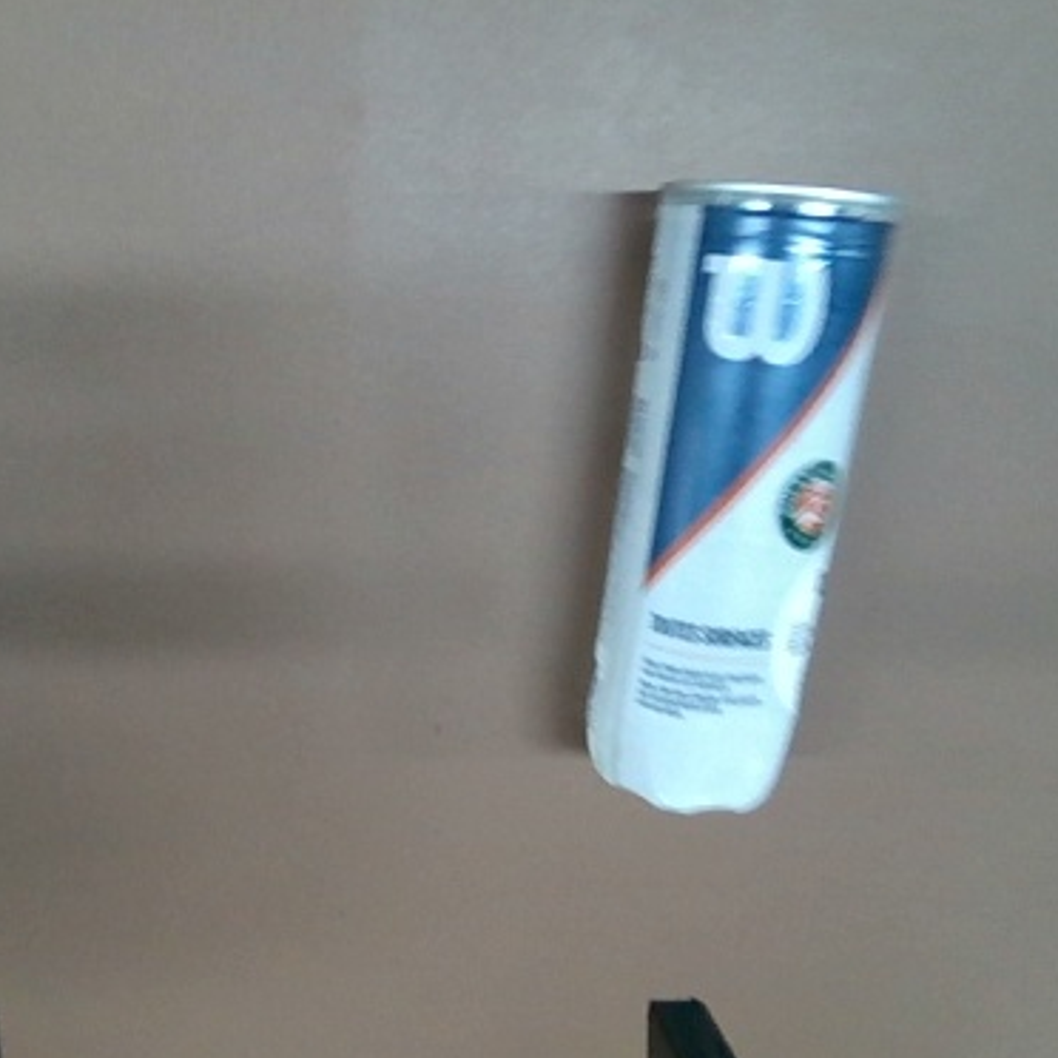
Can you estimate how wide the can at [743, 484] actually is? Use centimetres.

About 7.1 cm.

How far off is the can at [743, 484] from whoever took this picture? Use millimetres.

That's 355 mm.

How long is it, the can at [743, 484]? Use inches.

Around 8.3 in, longest side.

